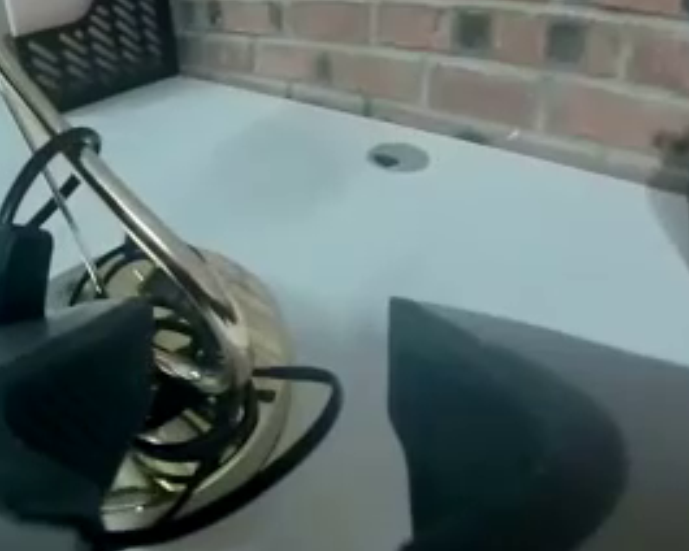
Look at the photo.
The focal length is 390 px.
Q1. Which one is farther, camera-wise: the point at <248, 50> or the point at <245, 157>?
A1. point at <248, 50>

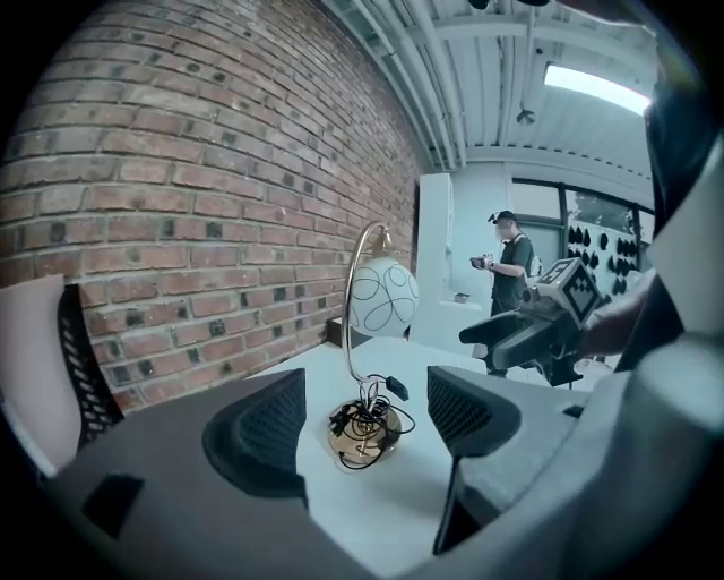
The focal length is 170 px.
Q2. Which one is farther, camera-wise: the point at <370, 276> or the point at <377, 159>?
A2. point at <377, 159>

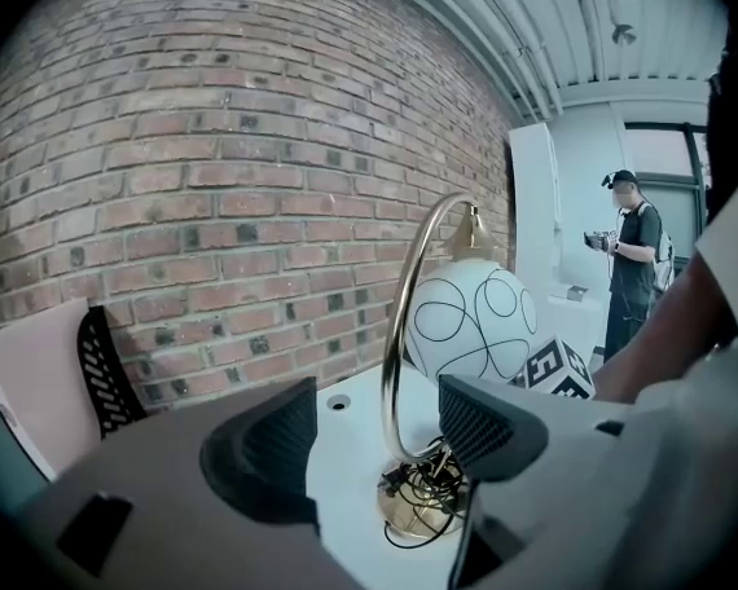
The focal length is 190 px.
Q3. Which one is farther, camera-wise: the point at <491, 136> or the point at <544, 349>?
A3. point at <491, 136>

